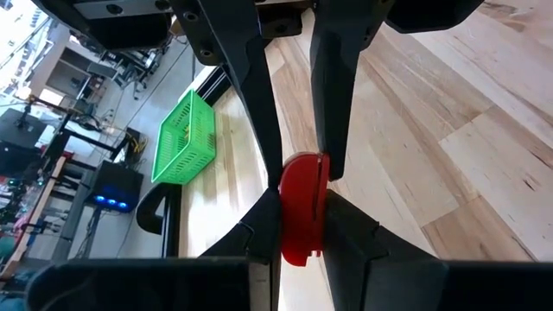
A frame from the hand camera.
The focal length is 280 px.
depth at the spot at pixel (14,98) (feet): 10.2
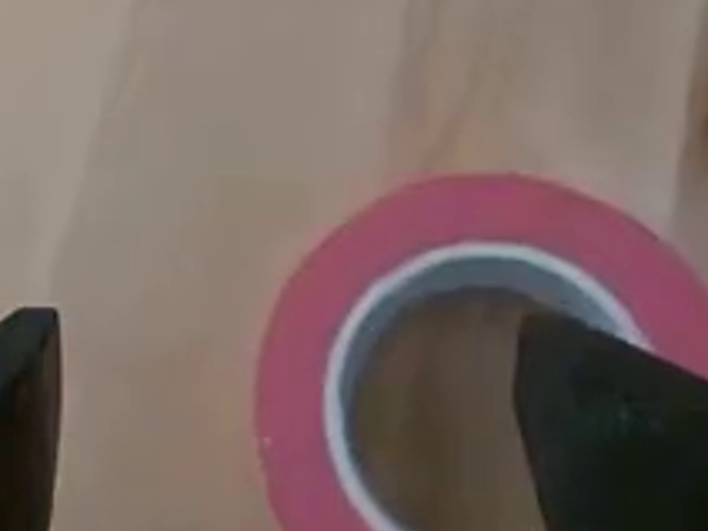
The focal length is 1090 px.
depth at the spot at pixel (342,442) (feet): 0.5
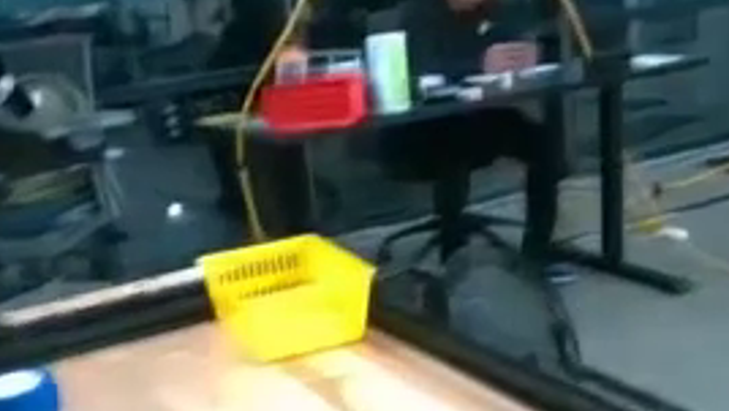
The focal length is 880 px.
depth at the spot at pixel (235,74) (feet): 13.2
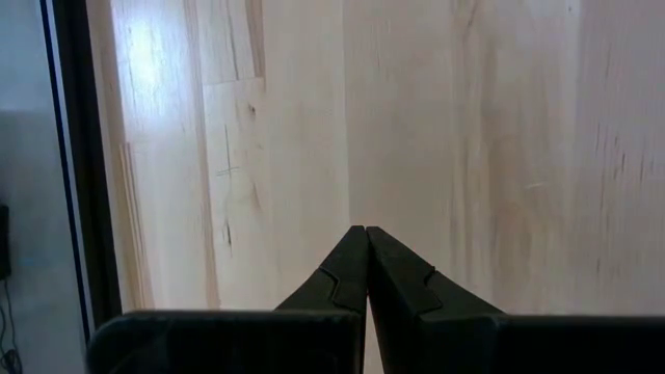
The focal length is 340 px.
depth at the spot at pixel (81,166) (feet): 0.7
